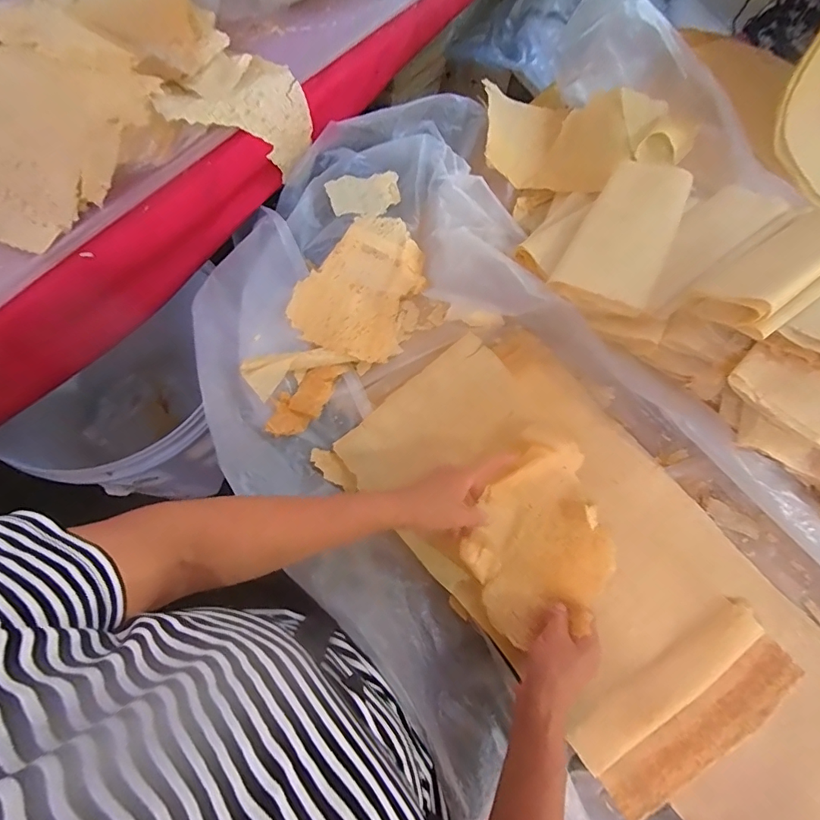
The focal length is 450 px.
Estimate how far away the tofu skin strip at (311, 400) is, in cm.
59.9
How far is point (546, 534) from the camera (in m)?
0.521
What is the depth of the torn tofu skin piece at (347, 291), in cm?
65.4
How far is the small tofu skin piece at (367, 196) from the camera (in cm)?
70.0
